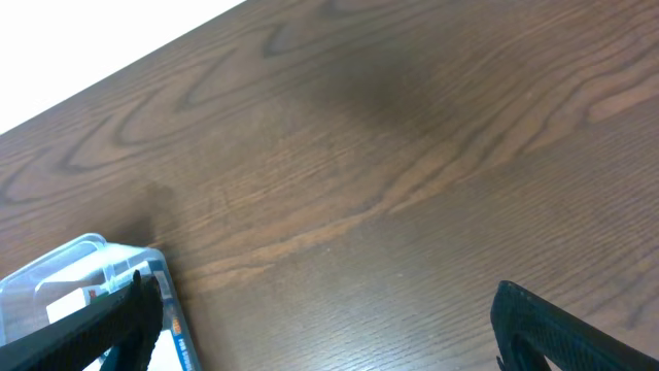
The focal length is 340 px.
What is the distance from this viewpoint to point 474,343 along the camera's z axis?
1.047 feet

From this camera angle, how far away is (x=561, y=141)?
1.111ft

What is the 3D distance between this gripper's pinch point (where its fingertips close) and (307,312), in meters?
0.284

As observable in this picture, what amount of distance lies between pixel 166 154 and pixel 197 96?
8.7cm

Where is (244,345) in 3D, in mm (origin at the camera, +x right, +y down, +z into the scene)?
(-90, 178, 366)

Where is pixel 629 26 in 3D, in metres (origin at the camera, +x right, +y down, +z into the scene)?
(0.317, -0.165, 0.347)

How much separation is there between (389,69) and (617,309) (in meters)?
0.327

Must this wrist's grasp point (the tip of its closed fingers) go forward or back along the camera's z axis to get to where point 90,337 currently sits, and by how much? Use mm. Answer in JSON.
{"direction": "back", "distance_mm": 26}

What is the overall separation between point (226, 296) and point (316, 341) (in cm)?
11.5

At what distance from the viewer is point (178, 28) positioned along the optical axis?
0.461m

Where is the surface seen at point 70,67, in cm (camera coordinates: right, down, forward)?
(-34.9, -15.9, 45.1)

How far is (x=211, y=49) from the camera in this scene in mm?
457

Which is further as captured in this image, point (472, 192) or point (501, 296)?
point (472, 192)

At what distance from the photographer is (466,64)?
14.81 inches

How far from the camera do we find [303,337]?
1.162ft

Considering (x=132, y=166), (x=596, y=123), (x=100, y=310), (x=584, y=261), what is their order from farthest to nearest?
(x=132, y=166) → (x=596, y=123) → (x=584, y=261) → (x=100, y=310)

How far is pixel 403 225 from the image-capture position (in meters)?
0.356

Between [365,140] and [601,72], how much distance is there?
254 mm

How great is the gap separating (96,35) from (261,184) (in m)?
0.290

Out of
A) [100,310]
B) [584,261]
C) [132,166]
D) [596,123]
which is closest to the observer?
[100,310]

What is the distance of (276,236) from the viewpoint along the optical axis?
15.09 inches

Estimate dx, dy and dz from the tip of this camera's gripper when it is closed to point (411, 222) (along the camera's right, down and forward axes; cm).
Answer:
(9.0, 0.6, 26.0)

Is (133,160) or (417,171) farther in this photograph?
(133,160)

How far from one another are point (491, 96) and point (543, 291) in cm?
20.5

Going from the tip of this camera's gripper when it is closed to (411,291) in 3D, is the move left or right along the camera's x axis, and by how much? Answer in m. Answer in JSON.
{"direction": "right", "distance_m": 0.087}

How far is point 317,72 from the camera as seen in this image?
1.361 ft
